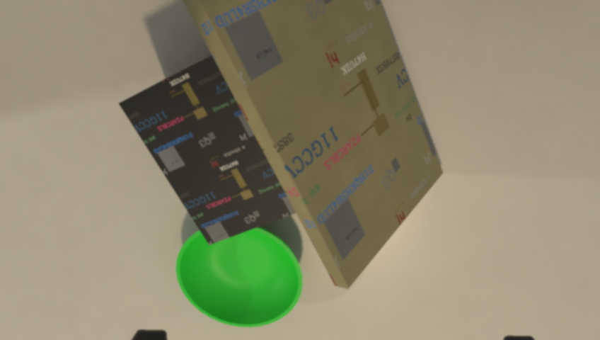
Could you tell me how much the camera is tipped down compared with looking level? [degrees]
65
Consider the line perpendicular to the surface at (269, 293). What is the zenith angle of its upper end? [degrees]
40
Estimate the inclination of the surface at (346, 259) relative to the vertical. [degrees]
39
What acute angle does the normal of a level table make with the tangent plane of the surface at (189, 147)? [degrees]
90
